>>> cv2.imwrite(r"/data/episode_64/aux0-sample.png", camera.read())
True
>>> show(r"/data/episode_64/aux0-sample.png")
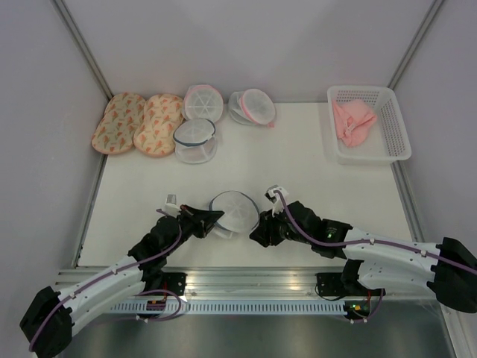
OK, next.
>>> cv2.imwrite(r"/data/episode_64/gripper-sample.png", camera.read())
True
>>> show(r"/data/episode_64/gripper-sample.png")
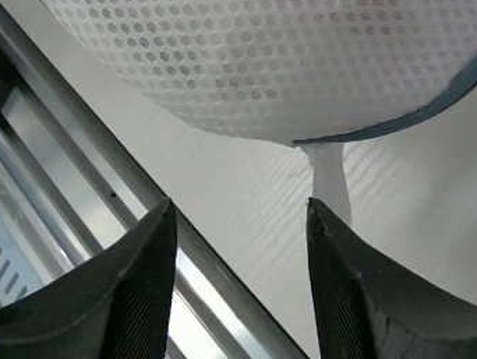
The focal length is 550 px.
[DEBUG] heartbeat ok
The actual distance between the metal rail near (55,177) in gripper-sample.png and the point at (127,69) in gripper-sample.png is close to 191 mm.
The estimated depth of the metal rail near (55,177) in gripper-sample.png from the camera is 331 mm.
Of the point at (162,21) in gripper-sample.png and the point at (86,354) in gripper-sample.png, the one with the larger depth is the point at (162,21) in gripper-sample.png.
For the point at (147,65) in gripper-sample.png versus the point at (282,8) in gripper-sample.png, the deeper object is the point at (147,65) in gripper-sample.png.
